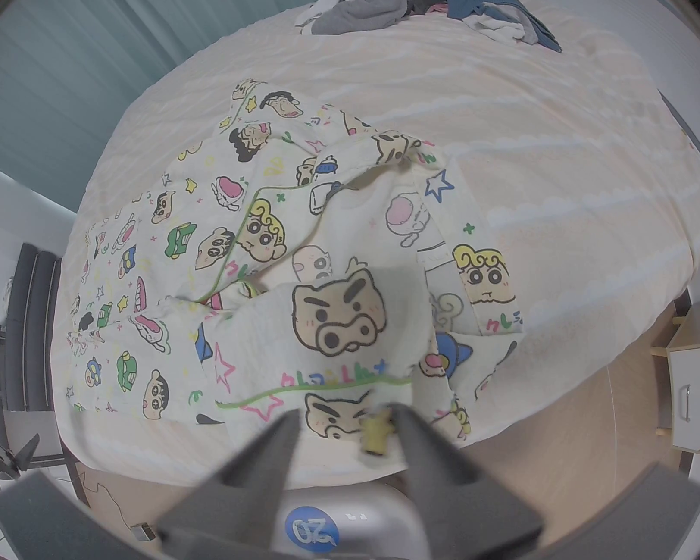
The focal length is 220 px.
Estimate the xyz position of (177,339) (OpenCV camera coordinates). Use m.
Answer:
(-0.150, 0.050, 0.158)

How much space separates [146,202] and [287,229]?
262 millimetres

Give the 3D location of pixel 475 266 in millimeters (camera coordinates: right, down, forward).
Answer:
(84, -10, 140)

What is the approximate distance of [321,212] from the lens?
16.7 cm

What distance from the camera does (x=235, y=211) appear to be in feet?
0.665

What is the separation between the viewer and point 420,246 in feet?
0.518

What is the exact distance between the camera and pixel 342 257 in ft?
0.482

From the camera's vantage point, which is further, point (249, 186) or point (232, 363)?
point (249, 186)

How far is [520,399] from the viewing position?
4.84 inches

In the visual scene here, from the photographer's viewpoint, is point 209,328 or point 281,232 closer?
point 209,328

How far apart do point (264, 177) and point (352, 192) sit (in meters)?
0.084

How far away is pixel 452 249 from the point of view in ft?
0.489

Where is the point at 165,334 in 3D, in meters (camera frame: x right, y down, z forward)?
(-0.169, 0.048, 0.163)

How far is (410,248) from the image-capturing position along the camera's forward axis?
15.8cm

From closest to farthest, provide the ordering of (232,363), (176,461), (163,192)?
(232,363) → (176,461) → (163,192)

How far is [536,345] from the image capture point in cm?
12.5

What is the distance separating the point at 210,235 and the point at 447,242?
0.687ft

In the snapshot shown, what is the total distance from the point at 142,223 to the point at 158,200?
0.039 meters

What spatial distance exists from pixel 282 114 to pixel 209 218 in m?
0.135

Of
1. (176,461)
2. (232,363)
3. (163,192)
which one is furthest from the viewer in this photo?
(163,192)

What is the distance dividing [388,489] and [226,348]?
0.377 m

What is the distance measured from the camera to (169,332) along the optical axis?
0.162 metres
